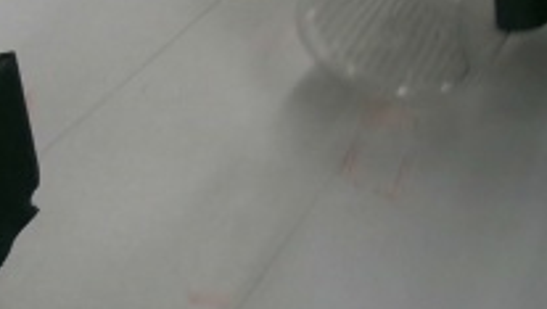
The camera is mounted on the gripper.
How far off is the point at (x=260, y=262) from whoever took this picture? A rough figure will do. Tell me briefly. In this image, the depth of the point at (x=260, y=262) is roughly 8 inches.
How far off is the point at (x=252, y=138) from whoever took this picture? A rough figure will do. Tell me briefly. In this image, the depth of the point at (x=252, y=138) is roughly 9 inches.
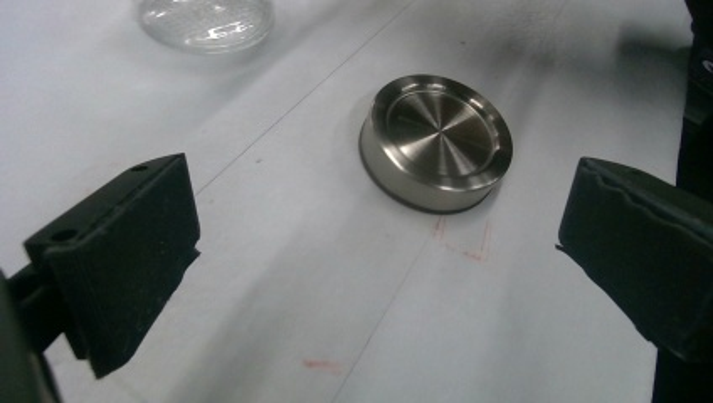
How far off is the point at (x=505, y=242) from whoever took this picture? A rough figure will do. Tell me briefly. In this image, the depth of the point at (x=505, y=242) is roughly 7 inches.
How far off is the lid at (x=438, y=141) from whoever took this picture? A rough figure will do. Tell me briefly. In this image, the depth of the lid at (x=438, y=141) is roughly 7 inches.
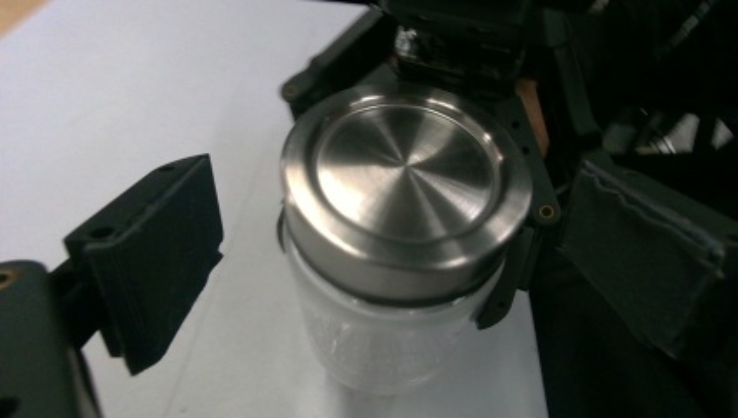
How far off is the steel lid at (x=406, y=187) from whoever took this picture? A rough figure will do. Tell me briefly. In this image, the depth of the steel lid at (x=406, y=187) is roughly 4 inches.
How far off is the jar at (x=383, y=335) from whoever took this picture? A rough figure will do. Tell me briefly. In this image, the depth of the jar at (x=383, y=335) is roughly 5 inches.
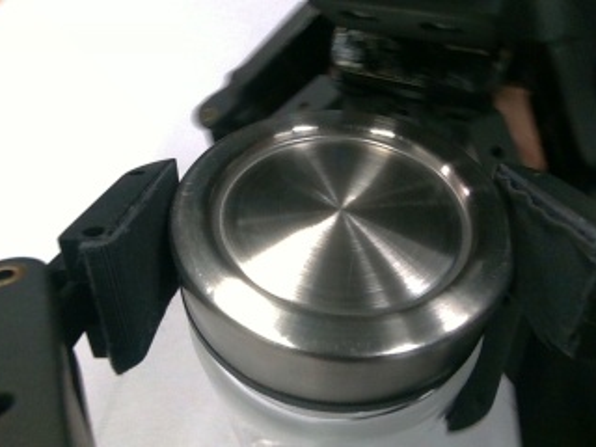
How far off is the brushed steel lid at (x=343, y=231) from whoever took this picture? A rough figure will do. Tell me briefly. In this image, the depth of the brushed steel lid at (x=343, y=231) is roughly 3 inches.
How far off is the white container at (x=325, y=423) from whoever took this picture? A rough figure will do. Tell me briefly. In this image, the depth of the white container at (x=325, y=423) is roughly 3 inches.
